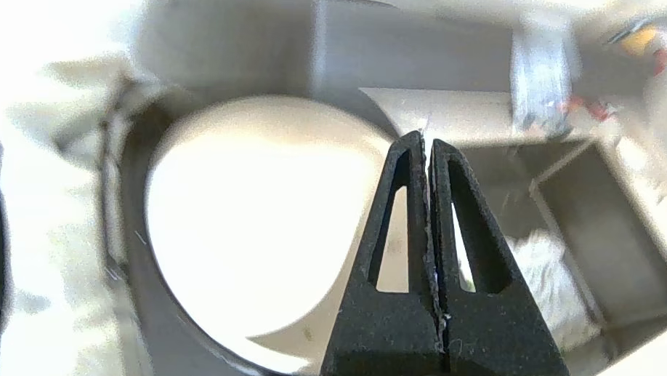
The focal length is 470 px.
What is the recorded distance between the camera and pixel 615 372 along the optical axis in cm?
66.5

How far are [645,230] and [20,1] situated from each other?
109.4cm

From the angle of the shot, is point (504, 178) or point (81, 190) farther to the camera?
point (504, 178)

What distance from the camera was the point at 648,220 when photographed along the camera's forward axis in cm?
93.8

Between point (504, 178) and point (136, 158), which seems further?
point (504, 178)

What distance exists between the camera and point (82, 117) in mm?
501

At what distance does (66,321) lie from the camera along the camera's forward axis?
0.415m

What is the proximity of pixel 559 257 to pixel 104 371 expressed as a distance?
0.988m

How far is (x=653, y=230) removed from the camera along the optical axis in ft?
3.047

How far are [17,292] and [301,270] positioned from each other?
0.235m

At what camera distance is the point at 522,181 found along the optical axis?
1135mm

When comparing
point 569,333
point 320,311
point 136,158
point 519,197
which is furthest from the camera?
point 519,197

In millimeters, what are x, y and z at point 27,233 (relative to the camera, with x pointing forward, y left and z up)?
(444, 269, -40)

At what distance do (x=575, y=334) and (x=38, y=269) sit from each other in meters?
0.965

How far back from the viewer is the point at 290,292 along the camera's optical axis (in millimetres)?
453

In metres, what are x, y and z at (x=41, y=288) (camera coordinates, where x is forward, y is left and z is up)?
(0.424, 0.244, -0.084)

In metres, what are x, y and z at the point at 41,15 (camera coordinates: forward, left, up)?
(0.448, 0.264, 0.157)

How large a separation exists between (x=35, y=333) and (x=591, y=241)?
106.2 cm

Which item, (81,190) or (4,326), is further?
(81,190)

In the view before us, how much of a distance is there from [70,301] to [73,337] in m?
0.031

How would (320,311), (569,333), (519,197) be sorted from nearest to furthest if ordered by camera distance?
1. (320,311)
2. (569,333)
3. (519,197)

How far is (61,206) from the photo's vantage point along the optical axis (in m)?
0.463

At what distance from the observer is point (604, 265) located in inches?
40.74
